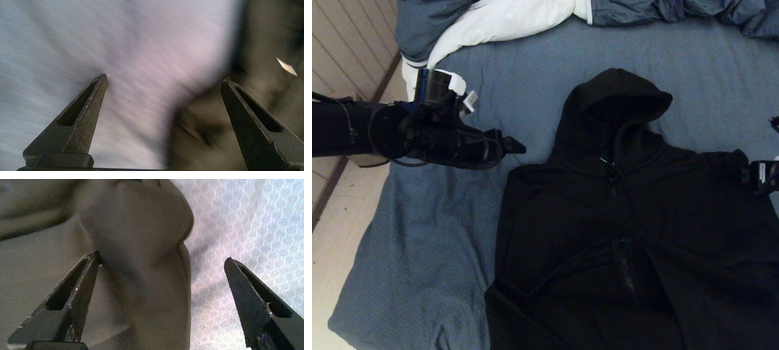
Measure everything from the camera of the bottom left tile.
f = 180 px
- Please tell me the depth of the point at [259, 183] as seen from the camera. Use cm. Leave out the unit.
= 12.7
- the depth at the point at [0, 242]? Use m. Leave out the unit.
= 0.118
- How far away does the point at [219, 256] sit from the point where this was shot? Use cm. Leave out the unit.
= 13.9
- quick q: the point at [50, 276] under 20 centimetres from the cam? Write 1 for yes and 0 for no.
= 1
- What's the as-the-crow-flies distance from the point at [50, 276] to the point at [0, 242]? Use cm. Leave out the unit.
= 4.0
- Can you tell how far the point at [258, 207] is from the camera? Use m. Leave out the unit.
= 0.131
